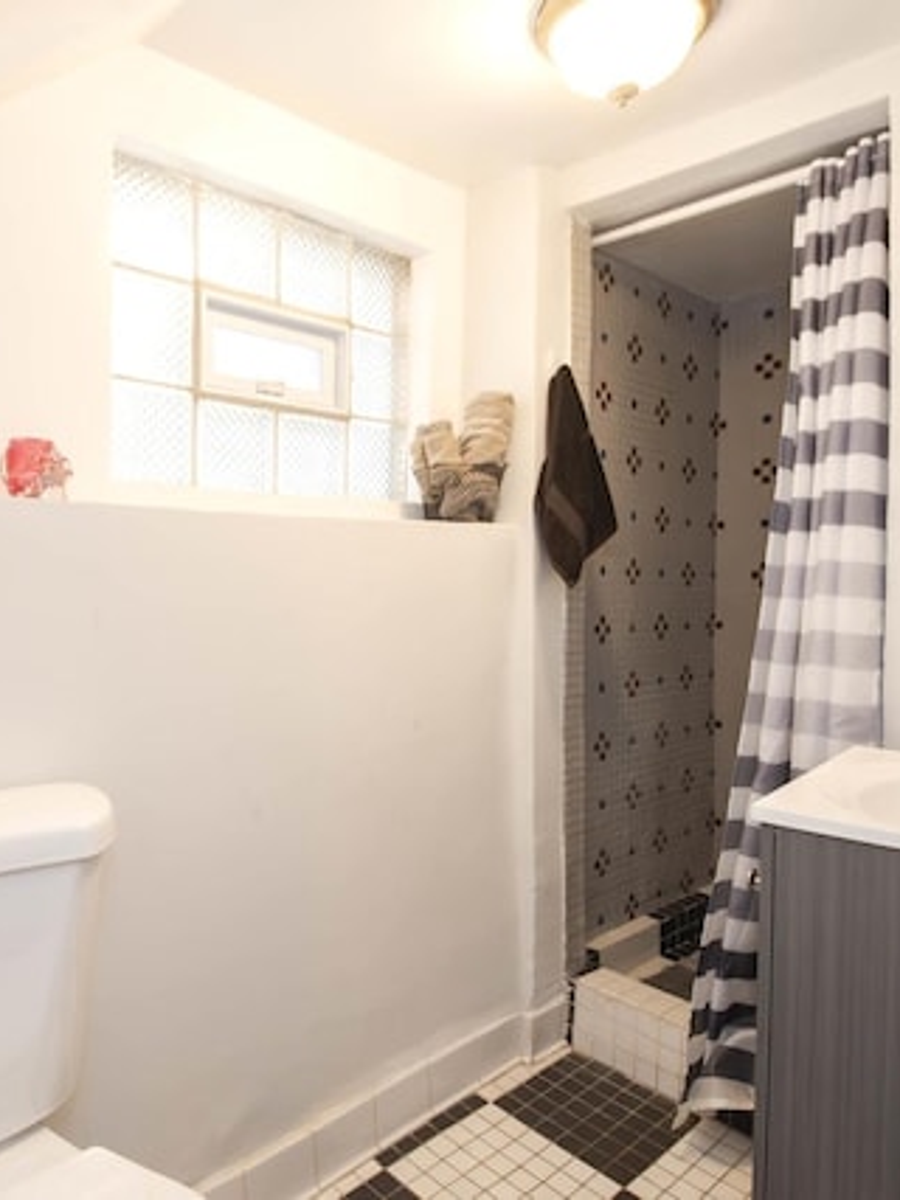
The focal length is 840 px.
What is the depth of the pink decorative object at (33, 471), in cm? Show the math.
Edge pixels: (3, 470), (72, 470)
True size ~ 10.5 cm
Apparent size = 72 - 3 = 69 px
Depth = focal length * true size / apparent size = 840 * 10.5 / 69 = 127.8 cm
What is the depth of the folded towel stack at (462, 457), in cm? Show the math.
Edge pixels: (481, 392), (481, 522)
True size ~ 29.8 cm
Apparent size = 522 - 392 = 130 px
Depth = focal length * true size / apparent size = 840 * 29.8 / 130 = 192.6 cm
